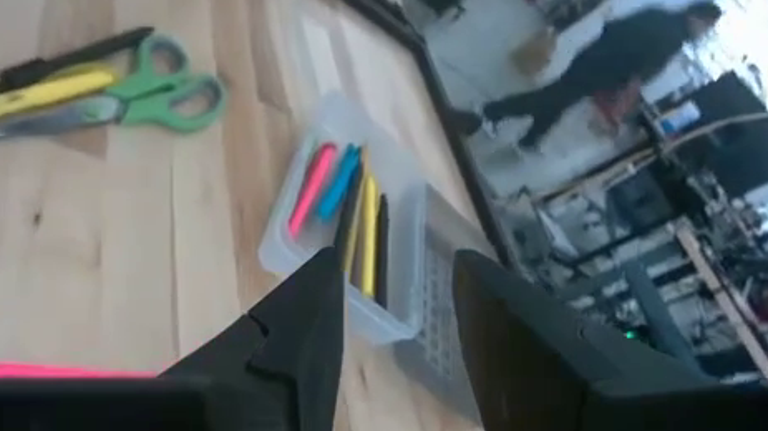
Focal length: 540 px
How much reach is still needed along the approach axis to get level with the green-handled scissors in meters? Tell me briefly.
=> Approx. 0.252 m.
gripper has to go left to reach the green-handled scissors?
=> yes
